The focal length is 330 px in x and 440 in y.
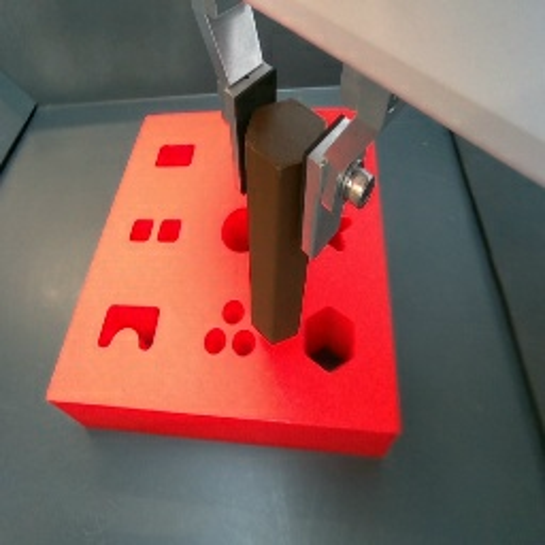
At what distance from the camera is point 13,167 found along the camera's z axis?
0.411m

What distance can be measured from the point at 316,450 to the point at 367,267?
106 millimetres

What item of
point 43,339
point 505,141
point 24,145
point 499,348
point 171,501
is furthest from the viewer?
point 24,145

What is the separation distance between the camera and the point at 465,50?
0.061 m

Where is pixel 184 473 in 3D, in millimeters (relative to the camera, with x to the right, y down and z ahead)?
(-60, 110, 240)

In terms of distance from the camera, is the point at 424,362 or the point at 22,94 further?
the point at 22,94

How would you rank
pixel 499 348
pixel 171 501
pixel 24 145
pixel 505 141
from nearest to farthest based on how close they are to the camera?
pixel 505 141
pixel 171 501
pixel 499 348
pixel 24 145

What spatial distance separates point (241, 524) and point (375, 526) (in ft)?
0.290

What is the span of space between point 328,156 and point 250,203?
4.4 cm

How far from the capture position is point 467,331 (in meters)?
0.267

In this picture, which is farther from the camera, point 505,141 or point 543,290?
point 543,290

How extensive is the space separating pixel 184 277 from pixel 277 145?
0.151m

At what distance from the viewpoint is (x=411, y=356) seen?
0.262m

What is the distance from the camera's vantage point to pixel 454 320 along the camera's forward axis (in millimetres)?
271

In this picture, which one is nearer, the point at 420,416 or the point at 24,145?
the point at 420,416

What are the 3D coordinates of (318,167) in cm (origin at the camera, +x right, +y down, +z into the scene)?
(1.7, -2.6, 11.0)

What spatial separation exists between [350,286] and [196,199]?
0.141 m

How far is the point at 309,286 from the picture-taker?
0.784 ft

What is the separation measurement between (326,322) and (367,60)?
0.180m

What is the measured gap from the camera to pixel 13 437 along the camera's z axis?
0.263 meters

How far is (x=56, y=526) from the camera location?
0.232 m

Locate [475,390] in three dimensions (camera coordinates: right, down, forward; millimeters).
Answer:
(157, 66, 246)

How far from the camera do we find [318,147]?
0.116 m
